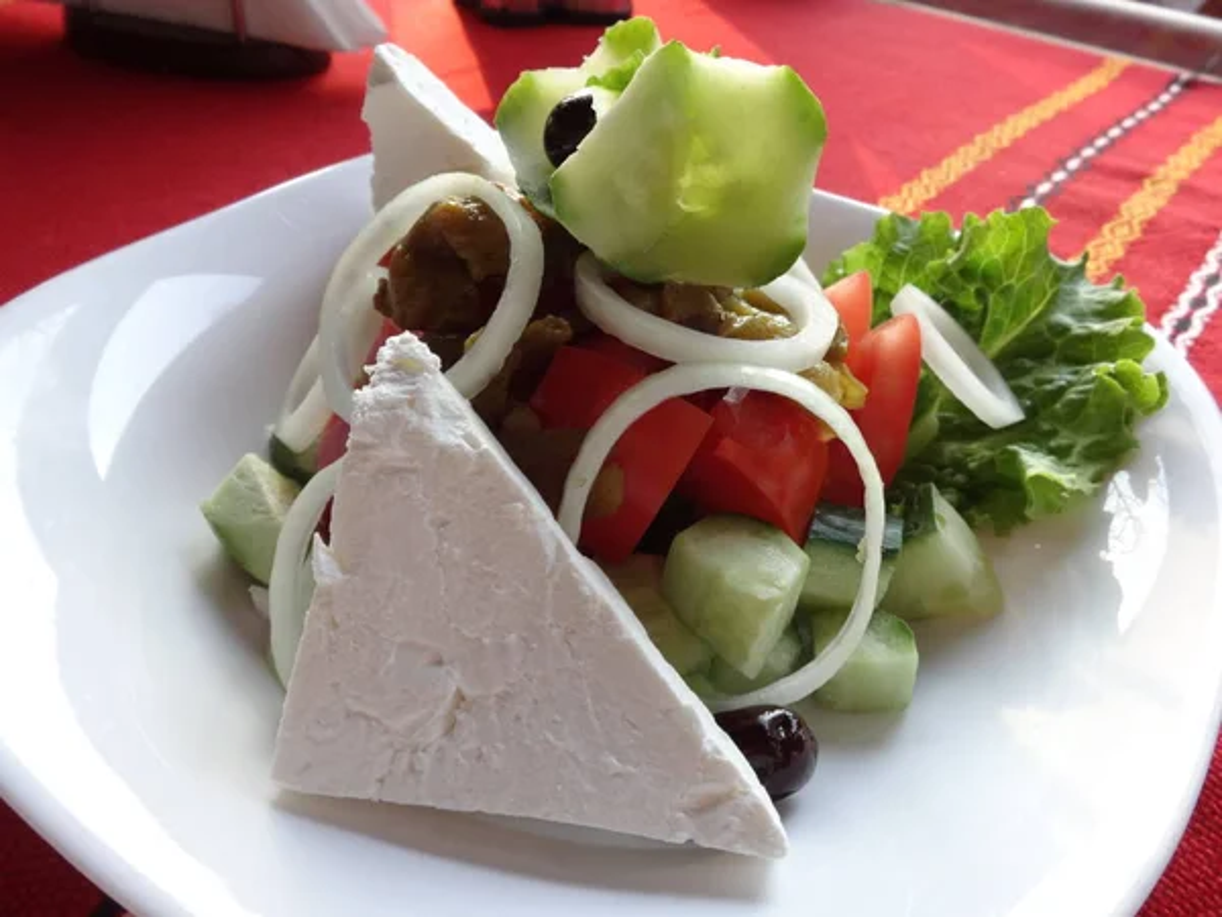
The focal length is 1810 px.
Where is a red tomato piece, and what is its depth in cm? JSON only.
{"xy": [634, 449], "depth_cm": 34.6}
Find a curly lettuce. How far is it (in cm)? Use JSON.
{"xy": [1033, 355], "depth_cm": 42.3}
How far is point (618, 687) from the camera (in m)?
0.303
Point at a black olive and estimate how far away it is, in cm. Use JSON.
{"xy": [772, 746], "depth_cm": 32.5}
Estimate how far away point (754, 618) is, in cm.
33.8
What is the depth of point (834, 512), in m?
0.372
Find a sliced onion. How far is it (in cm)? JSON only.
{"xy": [779, 388], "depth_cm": 34.5}
